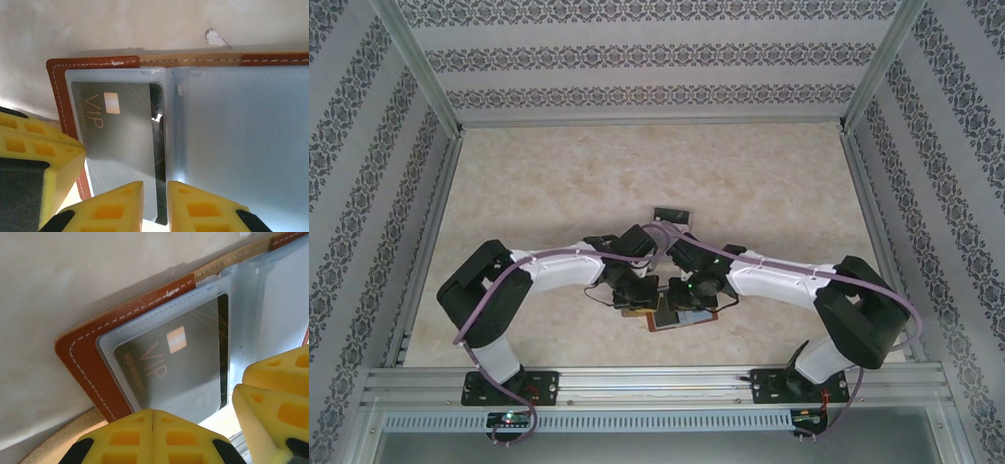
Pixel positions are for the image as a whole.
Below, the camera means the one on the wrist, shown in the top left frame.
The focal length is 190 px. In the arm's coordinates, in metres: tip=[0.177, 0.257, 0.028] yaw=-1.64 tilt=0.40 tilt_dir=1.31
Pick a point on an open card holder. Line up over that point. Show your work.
Open card holder: at (97, 62)
Spot straight below the gripper: (162, 179)
Gap right in the image ≈ -0.038 m
Gap up in the image ≈ 0.058 m
Image right, in the arm's axes = (cos(yaw), sin(yaw)) = (cos(-1.64), sin(-1.64)) = (-0.069, -0.998)
Image up, in the arm's axes = (-sin(yaw), cos(yaw)) = (0.998, -0.069)
Move = gap right · image right + gap up · image up = -0.038 · (-0.069, -0.998) + 0.058 · (0.998, -0.069) = (0.061, 0.034) m
Goal = tip + move = (0.177, 0.257) + (0.061, 0.034) = (0.238, 0.291) m
Distance to move = √(0.061² + 0.034²) = 0.070 m
Lined up before moving (within 0.02 m)? 0.070 ≥ 0.02, so no
